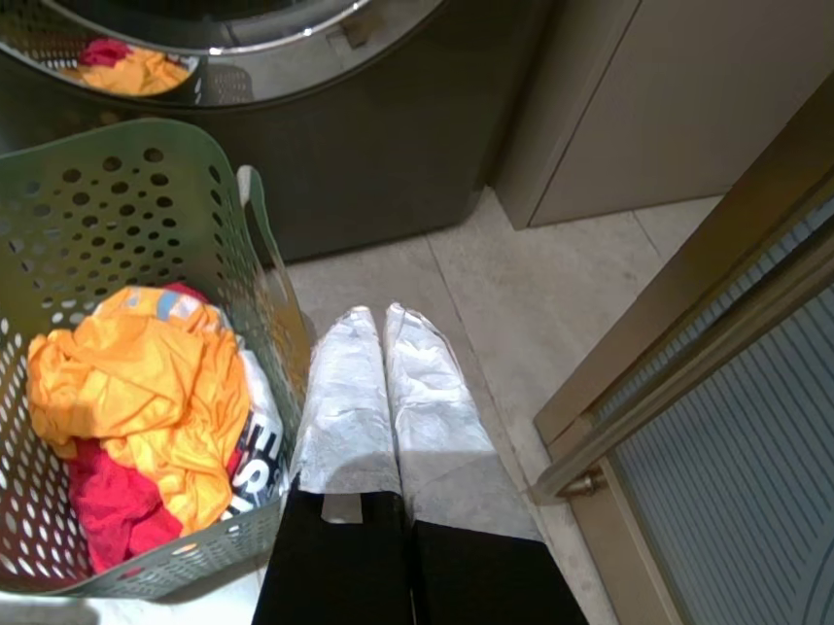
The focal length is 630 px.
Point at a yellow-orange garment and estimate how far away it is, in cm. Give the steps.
Pixel: (137, 385)
Opposite edges: (109, 454), (205, 304)
Apparent size = √((205 − 109)² + (454 − 304)²) = 178 px
True size ≈ 19.3 cm
Depth = focal length × true size ÷ apparent size = 630 × 19.3 ÷ 178 = 68.3 cm
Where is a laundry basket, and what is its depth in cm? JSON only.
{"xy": [98, 212], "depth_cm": 64.6}
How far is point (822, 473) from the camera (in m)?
0.417
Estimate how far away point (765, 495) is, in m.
0.472
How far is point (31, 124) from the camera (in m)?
0.595
